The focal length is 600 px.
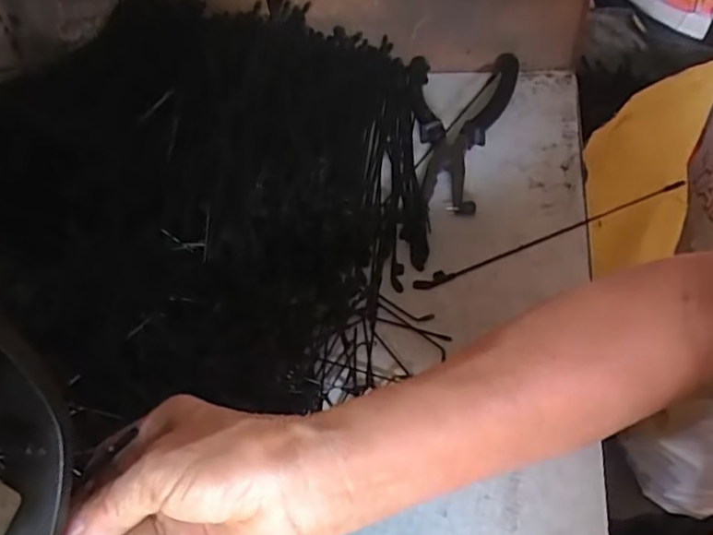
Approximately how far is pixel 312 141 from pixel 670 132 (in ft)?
1.209

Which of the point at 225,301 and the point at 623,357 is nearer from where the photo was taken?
the point at 623,357

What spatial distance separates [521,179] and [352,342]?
0.181 metres

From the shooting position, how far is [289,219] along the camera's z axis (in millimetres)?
397

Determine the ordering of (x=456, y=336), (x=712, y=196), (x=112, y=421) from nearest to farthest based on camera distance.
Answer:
(x=112, y=421)
(x=456, y=336)
(x=712, y=196)

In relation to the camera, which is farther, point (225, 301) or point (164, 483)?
point (225, 301)

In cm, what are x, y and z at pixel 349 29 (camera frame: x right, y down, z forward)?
(-0.7, -21.4, 53.6)

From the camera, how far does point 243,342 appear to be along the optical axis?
357 mm

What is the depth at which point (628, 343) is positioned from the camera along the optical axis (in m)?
0.268

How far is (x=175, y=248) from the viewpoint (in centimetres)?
38.1

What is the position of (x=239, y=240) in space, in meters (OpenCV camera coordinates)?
(-0.075, -0.017, 0.382)

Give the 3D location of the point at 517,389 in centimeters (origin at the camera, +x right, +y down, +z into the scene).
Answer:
(6.9, 5.2, 25.6)

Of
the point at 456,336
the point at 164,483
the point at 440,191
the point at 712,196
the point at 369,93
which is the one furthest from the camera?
the point at 712,196

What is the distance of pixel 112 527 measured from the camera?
23.7cm

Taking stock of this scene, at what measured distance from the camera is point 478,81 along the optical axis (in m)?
0.526

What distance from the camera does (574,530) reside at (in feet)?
0.944

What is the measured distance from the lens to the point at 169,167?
40.6 cm

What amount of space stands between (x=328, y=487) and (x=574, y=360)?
4.68 inches

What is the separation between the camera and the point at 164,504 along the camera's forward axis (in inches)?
8.97

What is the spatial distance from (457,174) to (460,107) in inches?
3.88

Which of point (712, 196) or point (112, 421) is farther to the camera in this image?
point (712, 196)

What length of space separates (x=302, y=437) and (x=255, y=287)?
158mm

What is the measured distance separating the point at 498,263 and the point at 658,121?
0.968 ft
